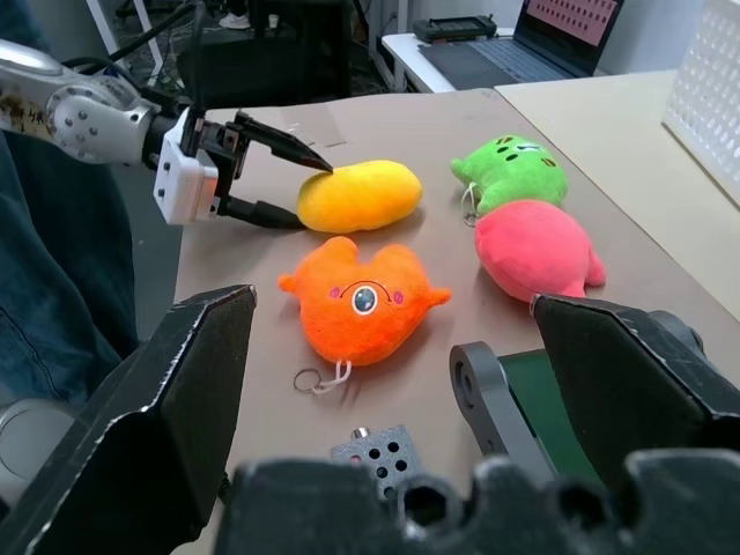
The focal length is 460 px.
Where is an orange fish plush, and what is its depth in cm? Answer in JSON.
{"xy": [361, 309], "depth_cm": 27.3}
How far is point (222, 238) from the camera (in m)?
0.393
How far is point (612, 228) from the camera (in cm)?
39.3
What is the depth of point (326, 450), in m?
0.249
